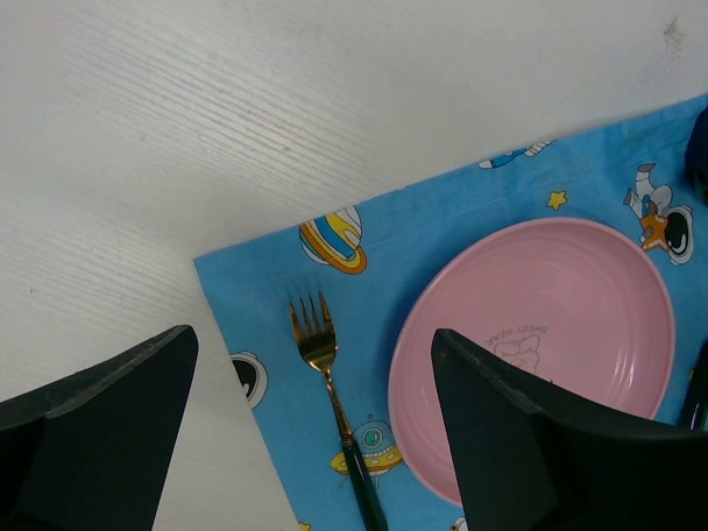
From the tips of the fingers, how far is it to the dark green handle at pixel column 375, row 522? roughly 8.5 inches
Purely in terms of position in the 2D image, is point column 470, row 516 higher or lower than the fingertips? lower
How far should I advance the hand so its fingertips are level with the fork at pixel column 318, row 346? roughly 2.5 inches
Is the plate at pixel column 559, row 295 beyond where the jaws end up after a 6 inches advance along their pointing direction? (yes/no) no
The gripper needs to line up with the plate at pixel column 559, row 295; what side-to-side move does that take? right: 6.1 inches
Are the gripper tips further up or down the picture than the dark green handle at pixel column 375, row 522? up
